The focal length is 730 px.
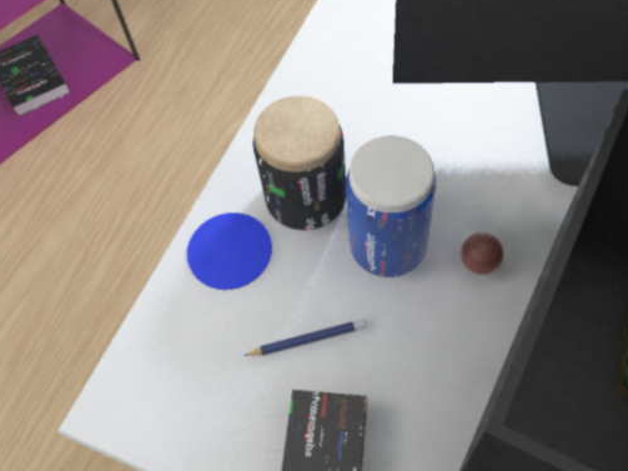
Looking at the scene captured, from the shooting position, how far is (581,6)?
650 millimetres

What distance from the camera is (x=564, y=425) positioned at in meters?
0.658

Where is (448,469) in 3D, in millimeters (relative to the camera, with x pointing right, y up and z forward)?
(119, -206, 651)

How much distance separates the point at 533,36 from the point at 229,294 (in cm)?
39.5

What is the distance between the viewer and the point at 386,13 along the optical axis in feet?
3.001

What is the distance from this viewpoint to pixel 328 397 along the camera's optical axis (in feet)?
2.165

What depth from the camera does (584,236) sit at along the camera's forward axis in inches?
29.28

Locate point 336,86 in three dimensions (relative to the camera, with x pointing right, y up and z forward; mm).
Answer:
(27, 178, 862)

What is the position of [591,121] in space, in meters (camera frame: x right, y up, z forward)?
(0.314, 0.129, 0.803)

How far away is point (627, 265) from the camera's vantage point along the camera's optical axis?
726 millimetres

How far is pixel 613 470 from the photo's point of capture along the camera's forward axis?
2.090ft

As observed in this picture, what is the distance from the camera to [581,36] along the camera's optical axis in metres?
0.684

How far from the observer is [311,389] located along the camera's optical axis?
69.3cm

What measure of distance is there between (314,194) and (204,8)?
1.385 m

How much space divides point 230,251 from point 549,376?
339mm
